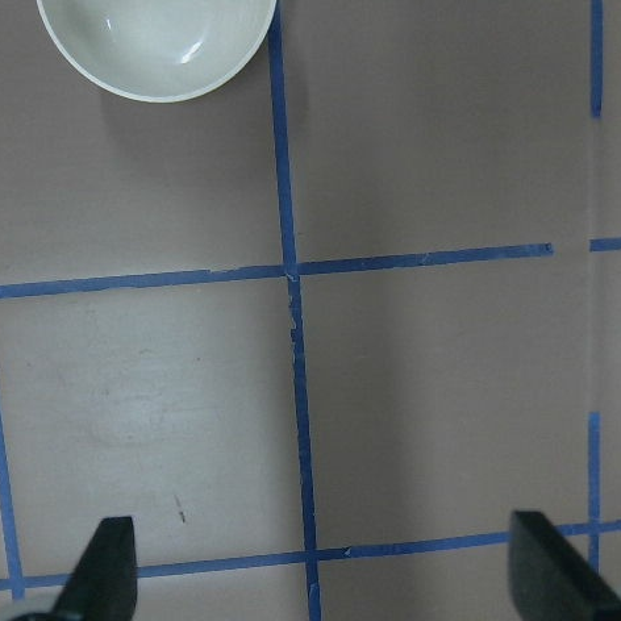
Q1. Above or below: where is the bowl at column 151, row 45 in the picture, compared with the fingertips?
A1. In the picture, the bowl at column 151, row 45 is above the fingertips.

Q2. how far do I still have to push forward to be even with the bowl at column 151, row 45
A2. 31.1 cm in the pointing direction.

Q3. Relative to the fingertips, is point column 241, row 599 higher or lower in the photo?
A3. In the photo, point column 241, row 599 appears lower than the fingertips.

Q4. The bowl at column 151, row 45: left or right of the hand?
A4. I'm going with left.

